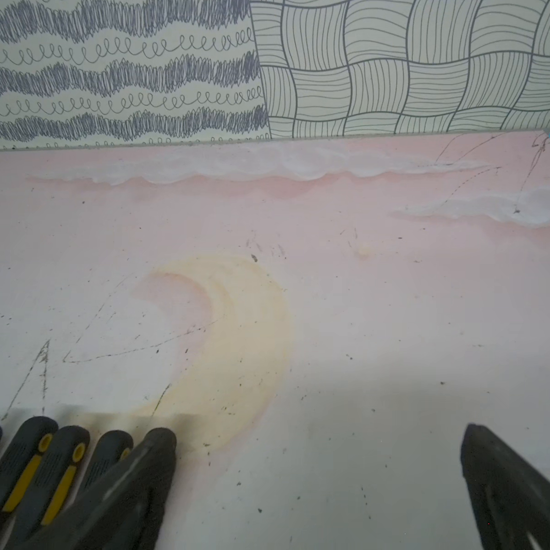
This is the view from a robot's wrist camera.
Query: Does the black-and-yellow-handled steel file at pixel (8,482) appear on the right-hand side relative to the gripper? Format: JSON
Result: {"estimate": false}
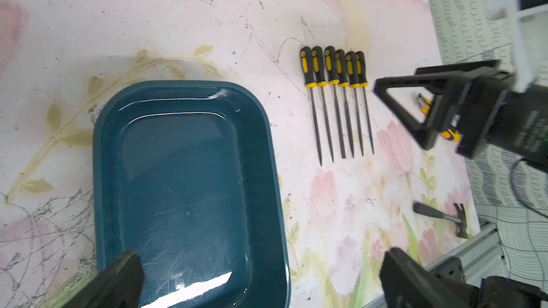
Query: Does the handle at pixel (311,84) appear on the right-hand side relative to the gripper? Format: JSON
Result: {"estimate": true}
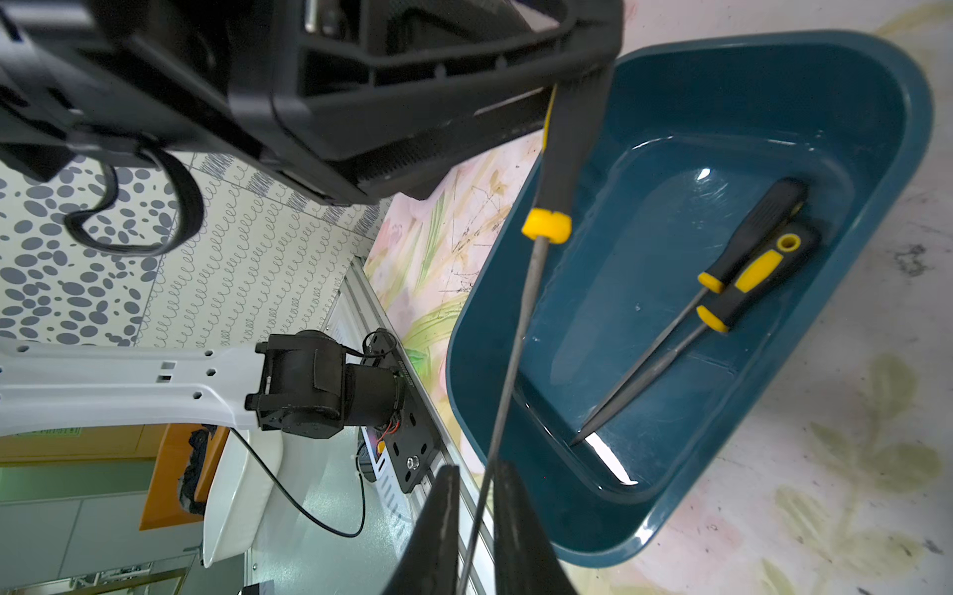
Query: Does the black-and-yellow-handled steel file at pixel (779,259) appear on the right-hand side relative to the gripper? Format: JSON
Result: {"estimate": true}
